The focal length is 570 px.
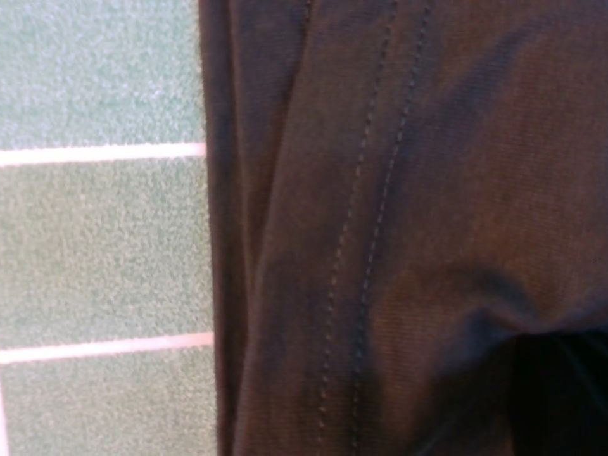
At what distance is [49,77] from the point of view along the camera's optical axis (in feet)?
0.35

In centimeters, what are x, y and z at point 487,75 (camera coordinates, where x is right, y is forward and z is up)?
(3.4, 10.6, 2.9)

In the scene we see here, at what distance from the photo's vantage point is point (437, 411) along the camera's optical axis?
4.29 inches

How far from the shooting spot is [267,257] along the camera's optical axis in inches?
4.34

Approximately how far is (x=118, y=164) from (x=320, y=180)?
0.04 meters

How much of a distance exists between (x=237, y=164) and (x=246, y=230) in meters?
0.01

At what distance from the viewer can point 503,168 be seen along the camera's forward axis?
0.348 ft

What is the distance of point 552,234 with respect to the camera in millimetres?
103

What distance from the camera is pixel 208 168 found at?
0.367 feet

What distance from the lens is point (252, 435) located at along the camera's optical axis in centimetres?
11.1

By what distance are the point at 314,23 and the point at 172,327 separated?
0.217ft

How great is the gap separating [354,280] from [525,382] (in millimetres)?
37

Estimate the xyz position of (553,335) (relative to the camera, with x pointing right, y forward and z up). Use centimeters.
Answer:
(4.7, 10.6, -2.1)

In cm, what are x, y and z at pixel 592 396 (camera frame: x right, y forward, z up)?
(4.7, 9.0, -2.7)

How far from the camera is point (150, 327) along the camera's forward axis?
0.12 m

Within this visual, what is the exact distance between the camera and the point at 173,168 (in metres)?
0.11

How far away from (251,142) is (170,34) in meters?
0.02

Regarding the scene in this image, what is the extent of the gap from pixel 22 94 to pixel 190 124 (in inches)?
1.19
